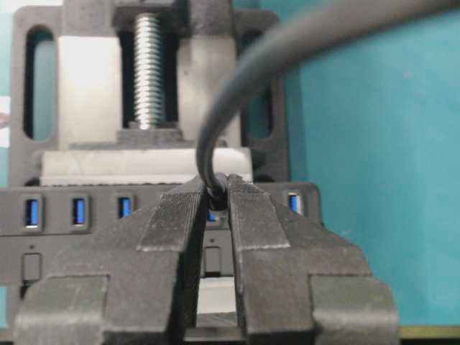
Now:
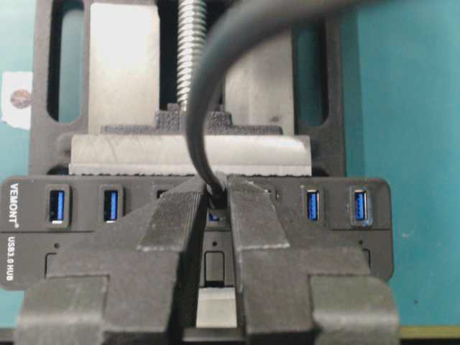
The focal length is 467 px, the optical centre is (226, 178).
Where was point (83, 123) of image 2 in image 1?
[54, 142]
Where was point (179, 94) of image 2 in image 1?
[136, 114]
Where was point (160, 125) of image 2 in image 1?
[121, 141]
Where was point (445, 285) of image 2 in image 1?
[381, 276]
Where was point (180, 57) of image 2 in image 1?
[136, 82]
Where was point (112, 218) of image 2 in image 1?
[80, 222]
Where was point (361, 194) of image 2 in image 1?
[294, 196]
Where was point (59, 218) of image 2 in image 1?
[33, 223]
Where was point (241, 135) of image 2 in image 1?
[191, 148]
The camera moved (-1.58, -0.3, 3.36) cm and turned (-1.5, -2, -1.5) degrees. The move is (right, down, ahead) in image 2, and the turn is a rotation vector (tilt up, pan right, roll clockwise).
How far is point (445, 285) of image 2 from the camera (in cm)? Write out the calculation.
Same point in image 1: (381, 276)
Lens distortion: small
Corrected for the turn = (381, 276) rotated by (1.5, 2, 1.5) degrees = (396, 269)
Parallax in x = 396 - 445 = -49 px
Pixels from centre = 396 - 226 = 170 px
Depth = (focal length * move right - pixels from centre * move ahead) / parallax = (467 * (-1.58) - 170 * 3.36) / (-49) = (-737.86 - 571.2) / (-49) = -1309.06 / (-49) = 26.7 cm
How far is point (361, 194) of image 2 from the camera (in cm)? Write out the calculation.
Same point in image 1: (294, 196)
Lens distortion: small
Corrected for the turn = (294, 196) rotated by (1.5, 2, 1.5) degrees = (310, 186)
Parallax in x = 310 - 361 = -51 px
Pixels from centre = 310 - 226 = 84 px
Depth = (focal length * move right - pixels from centre * move ahead) / parallax = (467 * (-1.58) - 84 * 3.36) / (-51) = (-737.86 - 282.24) / (-51) = -1020.1 / (-51) = 20.0 cm
